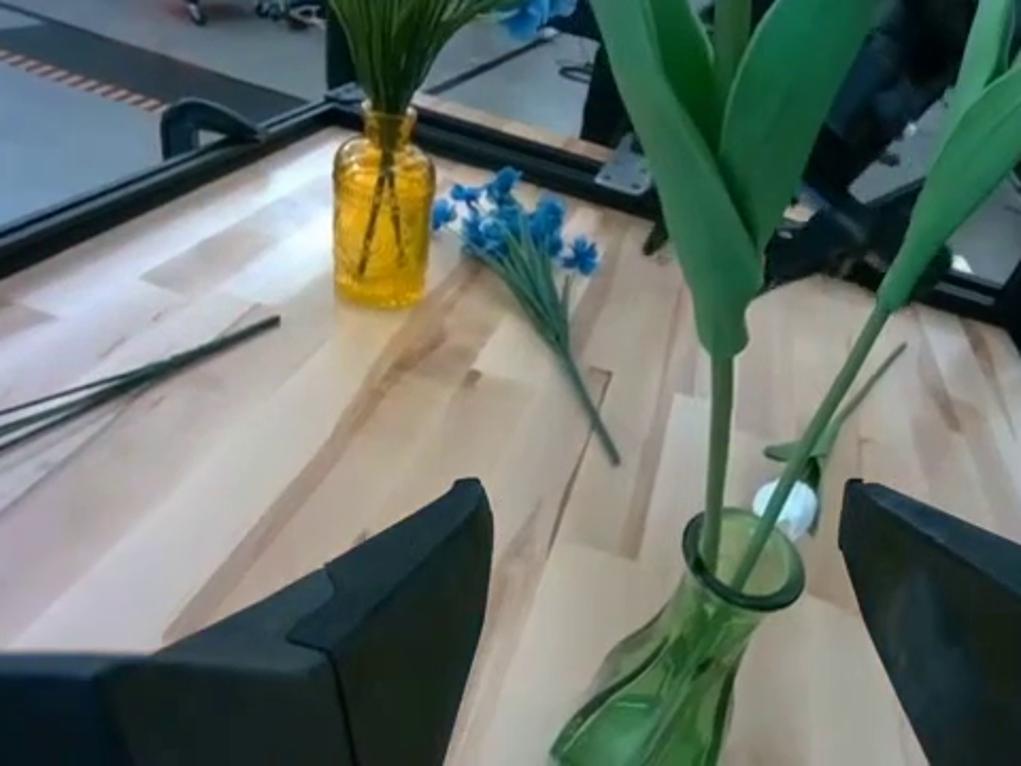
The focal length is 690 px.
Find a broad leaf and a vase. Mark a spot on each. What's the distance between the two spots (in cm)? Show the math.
Broad leaf: pixel (809, 35), depth ~ 9.4 cm
Vase: pixel (383, 169), depth ~ 43.1 cm
Difference in the image plane ~ 19.1 cm
Depth difference = 43.1 - 9.4 = 33.7 cm
Distance = sqrt(difference in the image plane**2 + depth difference**2) = sqrt(19.1**2 + 33.7**2) = 38.7 cm
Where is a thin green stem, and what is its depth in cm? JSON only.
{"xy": [881, 315], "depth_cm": 18.0}
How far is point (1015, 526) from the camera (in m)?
0.444
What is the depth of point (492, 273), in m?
0.543
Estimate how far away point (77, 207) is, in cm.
45.3
